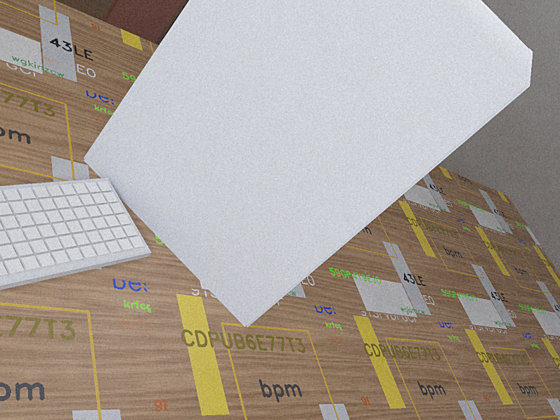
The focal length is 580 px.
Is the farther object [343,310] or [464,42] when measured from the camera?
[343,310]

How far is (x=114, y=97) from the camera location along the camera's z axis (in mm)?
970

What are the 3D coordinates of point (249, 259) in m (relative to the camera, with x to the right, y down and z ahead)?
(-0.041, 0.067, 0.782)

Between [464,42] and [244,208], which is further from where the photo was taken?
[244,208]

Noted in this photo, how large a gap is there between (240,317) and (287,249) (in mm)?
140

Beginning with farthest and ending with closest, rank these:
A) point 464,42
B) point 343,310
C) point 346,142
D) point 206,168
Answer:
point 343,310, point 206,168, point 346,142, point 464,42

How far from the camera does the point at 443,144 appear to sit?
628 mm

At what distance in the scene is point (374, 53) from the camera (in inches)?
24.46

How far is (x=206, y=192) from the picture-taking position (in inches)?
30.31

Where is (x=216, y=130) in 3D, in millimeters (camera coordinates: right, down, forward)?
(-79, -99, 730)

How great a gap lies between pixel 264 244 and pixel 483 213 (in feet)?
4.001

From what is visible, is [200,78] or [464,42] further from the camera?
[200,78]

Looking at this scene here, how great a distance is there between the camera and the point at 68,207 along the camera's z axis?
738mm

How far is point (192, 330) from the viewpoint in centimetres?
76.2

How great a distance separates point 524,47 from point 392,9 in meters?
0.284

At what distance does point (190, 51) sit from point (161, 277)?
11.77 inches

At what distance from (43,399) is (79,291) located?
0.142 meters

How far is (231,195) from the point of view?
0.756 metres

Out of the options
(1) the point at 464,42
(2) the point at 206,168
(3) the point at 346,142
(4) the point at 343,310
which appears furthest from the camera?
(4) the point at 343,310

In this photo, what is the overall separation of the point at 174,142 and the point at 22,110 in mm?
235

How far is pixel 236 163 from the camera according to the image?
0.736m

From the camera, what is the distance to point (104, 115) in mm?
924

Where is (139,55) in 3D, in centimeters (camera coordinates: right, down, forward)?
(-26.6, -29.4, 110.4)
